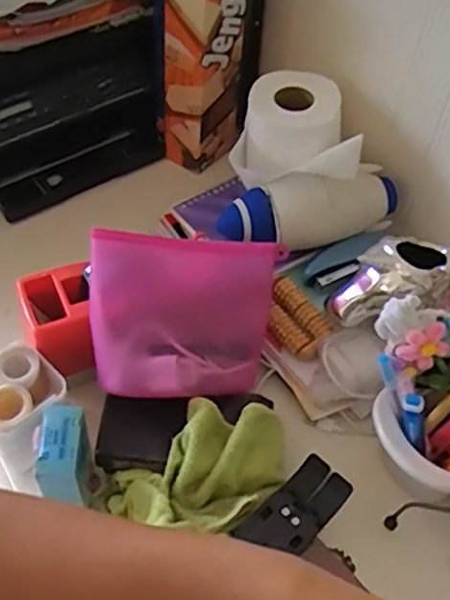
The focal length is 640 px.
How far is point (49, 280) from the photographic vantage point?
603 millimetres

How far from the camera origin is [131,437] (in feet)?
1.836

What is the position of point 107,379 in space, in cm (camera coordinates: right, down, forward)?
(-10.6, 7.1, 57.0)

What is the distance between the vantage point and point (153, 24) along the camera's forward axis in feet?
2.479

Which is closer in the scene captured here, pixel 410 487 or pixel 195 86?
pixel 410 487

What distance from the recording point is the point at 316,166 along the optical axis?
0.669 m

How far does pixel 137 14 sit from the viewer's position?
0.779 meters

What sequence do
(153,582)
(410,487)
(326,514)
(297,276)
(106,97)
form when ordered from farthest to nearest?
1. (106,97)
2. (297,276)
3. (410,487)
4. (326,514)
5. (153,582)

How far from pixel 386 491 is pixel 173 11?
556 millimetres

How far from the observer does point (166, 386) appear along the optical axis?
57.0cm

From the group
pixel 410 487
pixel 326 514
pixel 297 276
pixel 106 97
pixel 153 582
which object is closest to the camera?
pixel 153 582

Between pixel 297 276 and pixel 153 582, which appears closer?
pixel 153 582

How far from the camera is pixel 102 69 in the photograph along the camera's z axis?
2.525ft

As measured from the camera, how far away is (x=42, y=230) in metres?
0.802

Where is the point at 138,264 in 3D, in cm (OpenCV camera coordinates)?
(-8.0, -3.3, 58.5)

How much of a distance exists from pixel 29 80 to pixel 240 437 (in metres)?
0.488

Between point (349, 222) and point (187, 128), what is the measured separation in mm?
253

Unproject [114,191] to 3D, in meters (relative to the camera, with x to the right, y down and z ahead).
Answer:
(-0.149, -0.146, 0.847)

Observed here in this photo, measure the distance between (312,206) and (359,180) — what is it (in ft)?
0.196

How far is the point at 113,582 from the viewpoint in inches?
10.24

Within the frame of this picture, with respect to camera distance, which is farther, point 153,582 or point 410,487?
point 410,487

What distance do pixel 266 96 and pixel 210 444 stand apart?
1.269ft

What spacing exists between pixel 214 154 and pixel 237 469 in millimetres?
468
